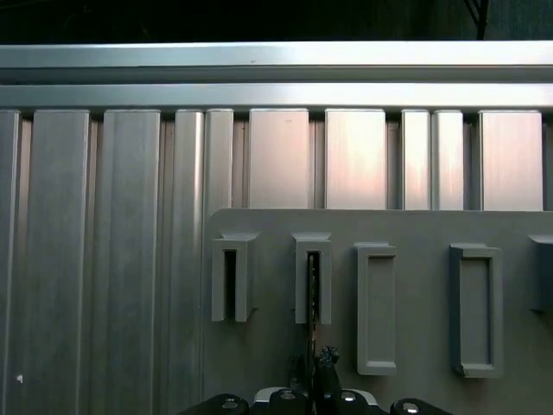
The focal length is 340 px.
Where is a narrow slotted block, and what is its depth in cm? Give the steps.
Position in the image: (375, 257)
Opposite edges: (375, 243), (375, 374)
Span in pixels = 374 - 243 = 131 px
Physical span ~ 6.0 cm
Depth = focal length * physical span / span in pixels = 340 * 6.0 / 131 = 15.6 cm
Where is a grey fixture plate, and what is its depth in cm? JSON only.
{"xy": [416, 328], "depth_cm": 16.7}
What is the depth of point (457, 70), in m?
0.176
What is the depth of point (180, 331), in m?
0.176
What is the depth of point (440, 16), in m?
0.993
